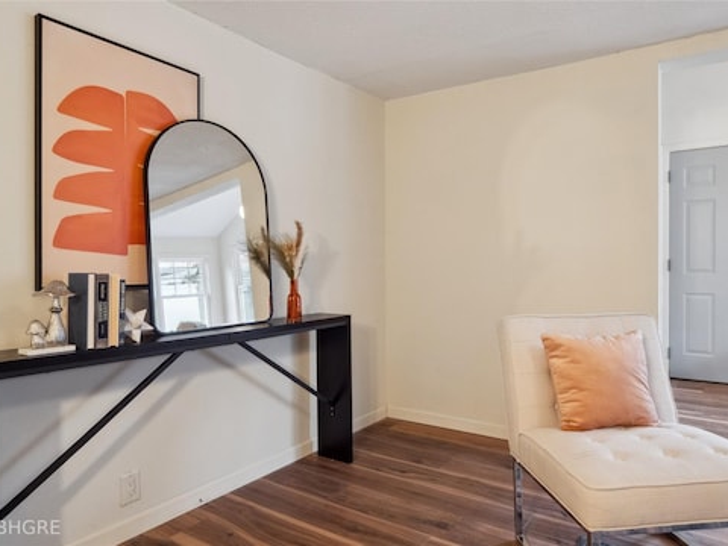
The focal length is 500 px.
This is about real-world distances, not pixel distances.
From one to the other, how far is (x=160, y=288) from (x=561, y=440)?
1.66 m

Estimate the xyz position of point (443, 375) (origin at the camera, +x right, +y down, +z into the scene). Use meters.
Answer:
(0.54, 0.68, 3.32)

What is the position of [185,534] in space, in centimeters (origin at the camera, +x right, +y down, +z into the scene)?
(-71, 104, 204)

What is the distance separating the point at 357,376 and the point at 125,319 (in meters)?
1.70

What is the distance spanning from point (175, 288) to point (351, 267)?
1.29 m

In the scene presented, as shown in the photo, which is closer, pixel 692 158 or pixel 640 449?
pixel 640 449

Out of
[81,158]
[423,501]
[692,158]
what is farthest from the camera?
[692,158]

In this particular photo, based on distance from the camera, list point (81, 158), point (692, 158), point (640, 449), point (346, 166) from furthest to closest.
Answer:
point (692, 158) > point (346, 166) > point (81, 158) > point (640, 449)

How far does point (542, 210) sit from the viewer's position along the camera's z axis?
294 cm

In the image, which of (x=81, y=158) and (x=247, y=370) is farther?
(x=247, y=370)

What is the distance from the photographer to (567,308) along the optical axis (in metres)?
2.88

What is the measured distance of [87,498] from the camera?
6.29 feet

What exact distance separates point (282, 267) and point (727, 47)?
8.18 feet

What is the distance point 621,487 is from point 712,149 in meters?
3.93

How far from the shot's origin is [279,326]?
7.60 ft

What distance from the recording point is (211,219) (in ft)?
7.63

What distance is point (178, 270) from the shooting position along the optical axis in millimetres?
2172

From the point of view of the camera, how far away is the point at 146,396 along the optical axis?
212 cm

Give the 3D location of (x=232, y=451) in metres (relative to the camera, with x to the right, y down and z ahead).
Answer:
(-0.63, 0.86, 2.46)

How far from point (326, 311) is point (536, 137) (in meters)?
1.64

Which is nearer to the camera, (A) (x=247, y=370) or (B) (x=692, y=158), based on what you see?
(A) (x=247, y=370)

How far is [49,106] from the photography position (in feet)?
5.91

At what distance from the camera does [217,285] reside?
2312mm
